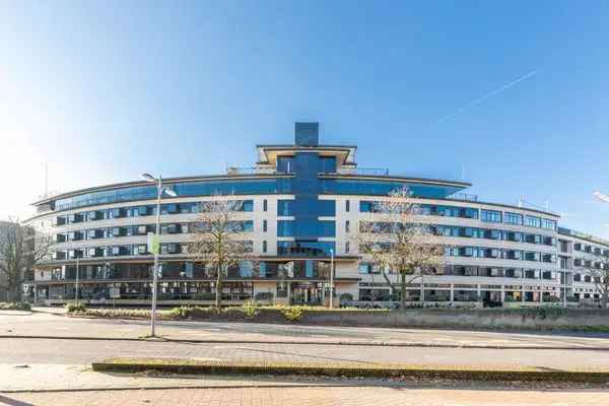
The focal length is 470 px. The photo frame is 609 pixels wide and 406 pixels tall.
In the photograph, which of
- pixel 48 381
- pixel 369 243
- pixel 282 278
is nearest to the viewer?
pixel 48 381

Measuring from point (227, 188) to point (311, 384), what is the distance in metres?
54.6

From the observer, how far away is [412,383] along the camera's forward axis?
11.1m

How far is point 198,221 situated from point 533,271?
5435cm

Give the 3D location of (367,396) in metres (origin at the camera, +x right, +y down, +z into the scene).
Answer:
(1.27, 3.87, 9.37)

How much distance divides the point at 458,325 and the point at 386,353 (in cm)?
1912

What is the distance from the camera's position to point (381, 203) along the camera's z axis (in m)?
49.2

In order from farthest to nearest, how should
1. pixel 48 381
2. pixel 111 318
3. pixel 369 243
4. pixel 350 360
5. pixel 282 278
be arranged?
1. pixel 282 278
2. pixel 369 243
3. pixel 111 318
4. pixel 350 360
5. pixel 48 381

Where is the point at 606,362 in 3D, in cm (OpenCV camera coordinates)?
(1120, 593, 1738)

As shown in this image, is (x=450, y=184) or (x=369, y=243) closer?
(x=369, y=243)

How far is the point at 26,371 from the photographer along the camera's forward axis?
1170 centimetres

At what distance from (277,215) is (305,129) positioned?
12693 mm

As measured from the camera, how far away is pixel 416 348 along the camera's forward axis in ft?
64.7

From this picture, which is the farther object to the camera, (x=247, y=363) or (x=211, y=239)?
(x=211, y=239)

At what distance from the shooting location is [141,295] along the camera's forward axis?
64500 millimetres

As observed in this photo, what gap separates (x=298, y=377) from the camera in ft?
37.3

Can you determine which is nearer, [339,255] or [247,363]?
[247,363]

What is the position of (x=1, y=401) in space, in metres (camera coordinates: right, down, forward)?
(-5.53, 3.62, 8.55)

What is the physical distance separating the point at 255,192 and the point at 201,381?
5224 cm

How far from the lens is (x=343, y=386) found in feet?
34.6

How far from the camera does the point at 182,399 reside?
8.66m

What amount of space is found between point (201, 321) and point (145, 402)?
27.3 meters

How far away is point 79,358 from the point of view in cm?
1448
